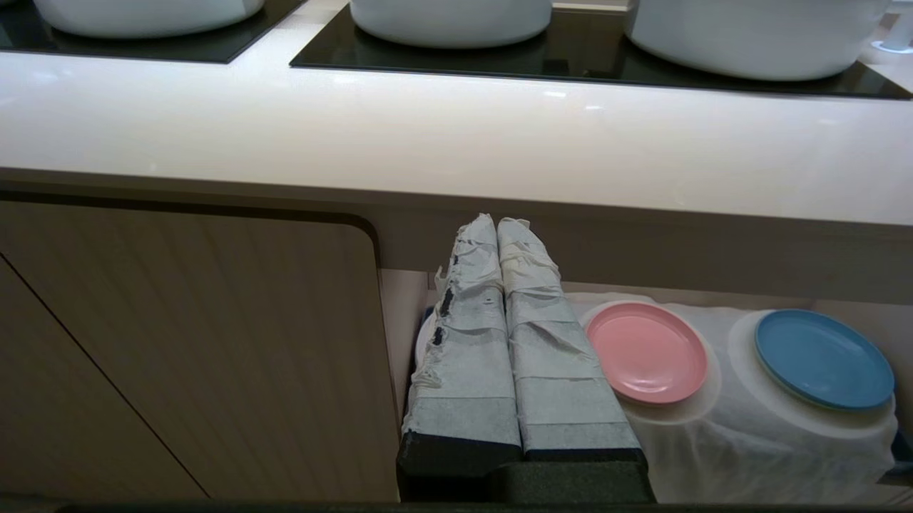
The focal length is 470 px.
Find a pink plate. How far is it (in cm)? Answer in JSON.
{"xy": [648, 344], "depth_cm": 81.7}
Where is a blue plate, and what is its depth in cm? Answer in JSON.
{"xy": [819, 357], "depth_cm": 80.4}
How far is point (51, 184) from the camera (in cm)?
45.2
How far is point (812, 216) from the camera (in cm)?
40.8
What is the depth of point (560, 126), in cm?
52.1
